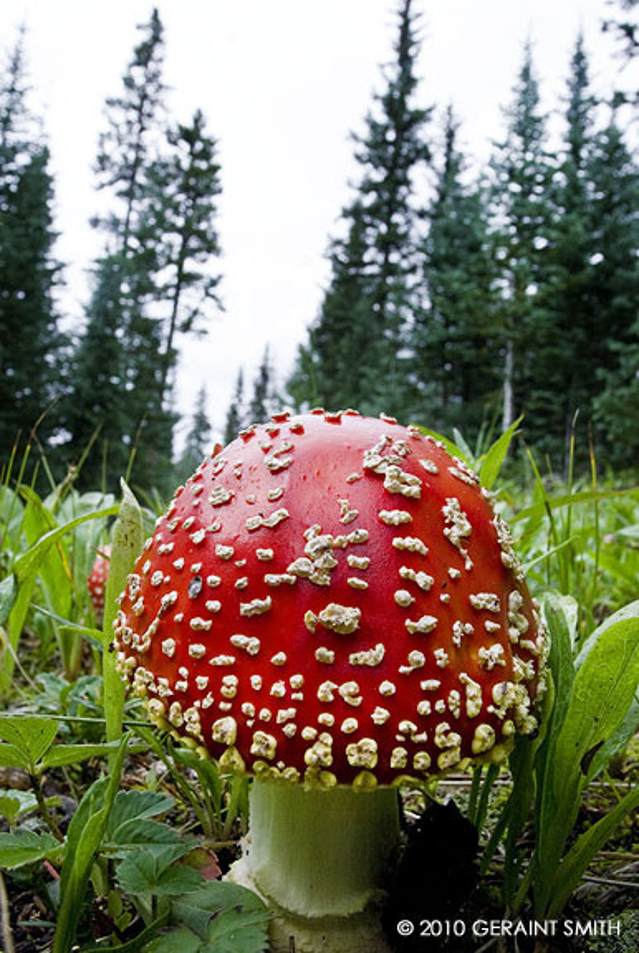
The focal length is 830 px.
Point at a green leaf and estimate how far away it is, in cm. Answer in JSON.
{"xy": [113, 589], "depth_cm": 27.6}
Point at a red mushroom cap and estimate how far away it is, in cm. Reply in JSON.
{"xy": [335, 606], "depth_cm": 22.5}
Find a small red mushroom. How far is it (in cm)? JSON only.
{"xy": [100, 581], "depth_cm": 55.8}
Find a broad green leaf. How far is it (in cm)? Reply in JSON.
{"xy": [85, 851], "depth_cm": 21.3}
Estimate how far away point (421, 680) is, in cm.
22.2
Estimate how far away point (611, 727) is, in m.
0.249
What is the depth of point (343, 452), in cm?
25.7
